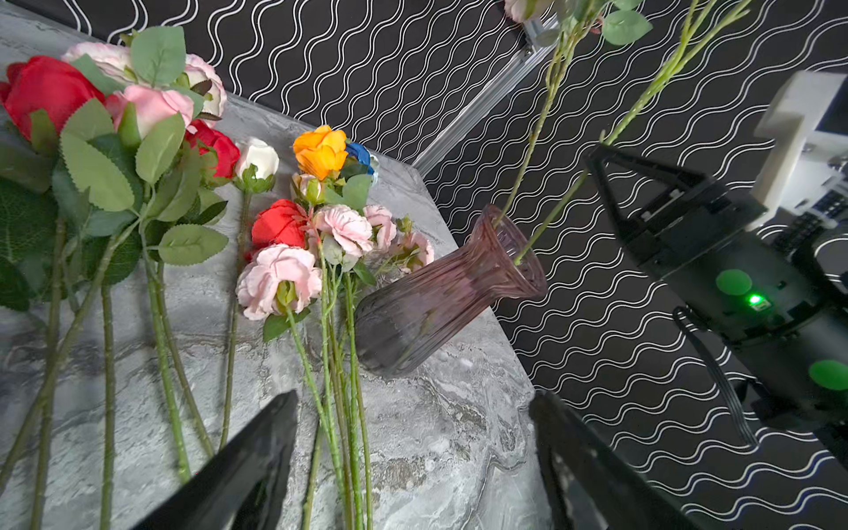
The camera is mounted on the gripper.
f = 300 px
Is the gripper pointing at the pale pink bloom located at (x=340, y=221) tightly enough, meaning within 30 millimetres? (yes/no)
No.

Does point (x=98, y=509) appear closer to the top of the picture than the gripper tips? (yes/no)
No.

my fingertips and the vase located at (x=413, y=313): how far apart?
The vase is 219 millimetres away.

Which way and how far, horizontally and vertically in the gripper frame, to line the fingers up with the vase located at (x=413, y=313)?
To center the vase located at (x=413, y=313) on the tool axis, the gripper moves 1 millimetre to the left and 110 millimetres down.

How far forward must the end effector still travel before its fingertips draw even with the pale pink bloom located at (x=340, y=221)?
226 millimetres from the fingertips.

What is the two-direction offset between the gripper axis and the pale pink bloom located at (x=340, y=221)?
It's 76 millimetres to the left and 27 millimetres down.

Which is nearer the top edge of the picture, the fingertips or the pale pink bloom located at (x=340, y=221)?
The pale pink bloom located at (x=340, y=221) is nearer the top of the picture than the fingertips.

